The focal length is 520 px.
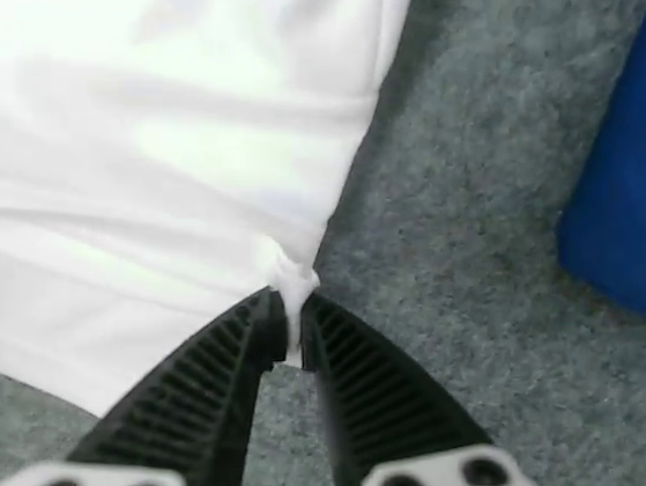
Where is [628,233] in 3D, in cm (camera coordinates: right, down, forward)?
(6.1, -0.2, 10.6)

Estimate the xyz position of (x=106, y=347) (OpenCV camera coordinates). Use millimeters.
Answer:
(-59, 29, 144)

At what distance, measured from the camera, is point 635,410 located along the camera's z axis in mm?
153

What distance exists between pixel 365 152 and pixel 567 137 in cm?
4.6

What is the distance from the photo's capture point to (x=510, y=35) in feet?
0.371

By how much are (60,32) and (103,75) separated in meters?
0.012

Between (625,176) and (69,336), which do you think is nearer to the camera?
(625,176)

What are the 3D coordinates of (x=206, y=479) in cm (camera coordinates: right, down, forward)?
(-1.7, 3.5, 7.8)

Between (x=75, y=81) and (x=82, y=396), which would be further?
(x=82, y=396)

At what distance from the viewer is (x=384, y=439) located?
8.6 centimetres

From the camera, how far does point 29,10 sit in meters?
0.113

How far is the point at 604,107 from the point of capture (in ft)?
0.390

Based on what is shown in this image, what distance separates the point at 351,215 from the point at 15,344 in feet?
0.327

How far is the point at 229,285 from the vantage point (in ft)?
0.441

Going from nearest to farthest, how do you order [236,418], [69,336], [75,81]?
1. [236,418]
2. [75,81]
3. [69,336]

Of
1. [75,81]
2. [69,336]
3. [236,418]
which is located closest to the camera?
[236,418]

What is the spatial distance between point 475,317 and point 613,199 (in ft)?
0.156

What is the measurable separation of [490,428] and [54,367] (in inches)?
4.97

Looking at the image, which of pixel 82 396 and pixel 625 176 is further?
pixel 82 396

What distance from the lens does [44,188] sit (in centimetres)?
12.7

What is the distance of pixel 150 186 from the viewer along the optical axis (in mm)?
125

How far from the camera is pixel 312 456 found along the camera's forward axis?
0.161 metres

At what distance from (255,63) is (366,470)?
0.083 m
